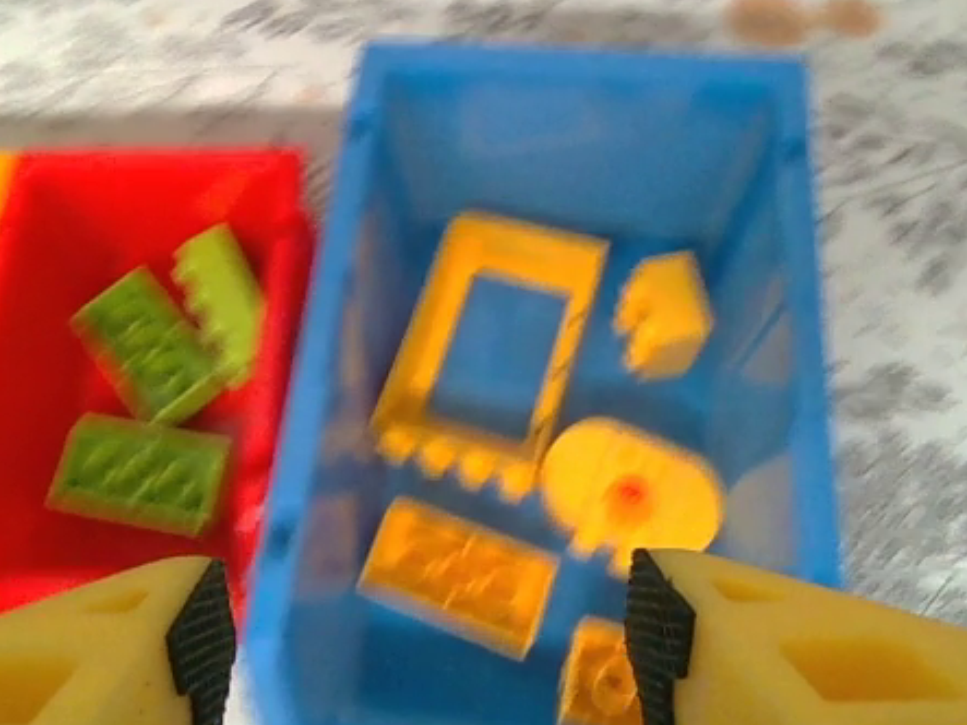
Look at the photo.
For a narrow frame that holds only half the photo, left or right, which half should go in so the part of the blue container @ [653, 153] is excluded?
left
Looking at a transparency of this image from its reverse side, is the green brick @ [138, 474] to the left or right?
right
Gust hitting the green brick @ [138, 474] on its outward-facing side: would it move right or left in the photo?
right
